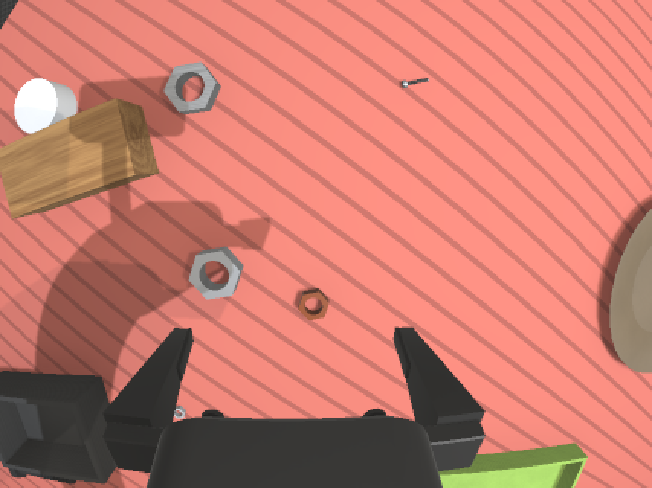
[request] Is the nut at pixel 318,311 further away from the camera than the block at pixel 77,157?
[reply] Yes.
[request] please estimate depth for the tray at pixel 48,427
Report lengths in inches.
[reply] 12.7in.
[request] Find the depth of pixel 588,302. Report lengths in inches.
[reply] 12.6in.
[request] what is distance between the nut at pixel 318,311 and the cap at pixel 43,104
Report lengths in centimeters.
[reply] 24.8cm.
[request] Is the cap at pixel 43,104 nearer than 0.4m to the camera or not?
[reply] Yes.
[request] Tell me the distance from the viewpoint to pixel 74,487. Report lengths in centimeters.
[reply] 34.1cm.
